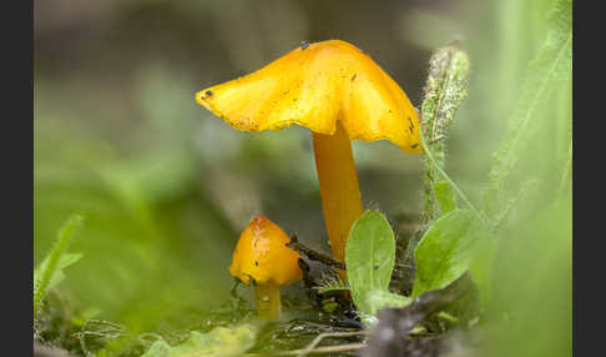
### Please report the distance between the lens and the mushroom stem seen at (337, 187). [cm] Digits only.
19.3

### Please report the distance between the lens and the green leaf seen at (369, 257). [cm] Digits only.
17.6

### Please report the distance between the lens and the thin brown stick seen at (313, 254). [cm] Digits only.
19.2

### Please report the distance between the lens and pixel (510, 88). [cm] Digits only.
17.3

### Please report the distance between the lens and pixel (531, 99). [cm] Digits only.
17.2

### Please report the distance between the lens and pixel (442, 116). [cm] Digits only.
18.8

